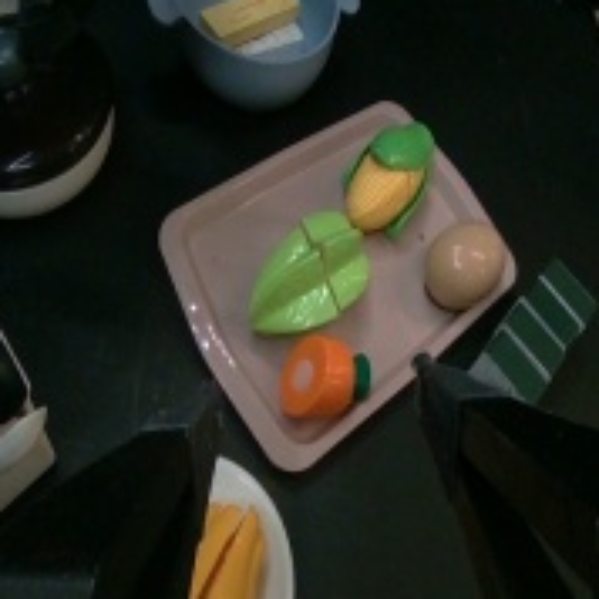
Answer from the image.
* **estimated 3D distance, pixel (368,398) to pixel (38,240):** 22 cm.
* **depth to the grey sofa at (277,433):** Not in this picture.
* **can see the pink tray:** Yes.
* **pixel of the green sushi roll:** Green sushi roll not visible.
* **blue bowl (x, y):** (250,11)
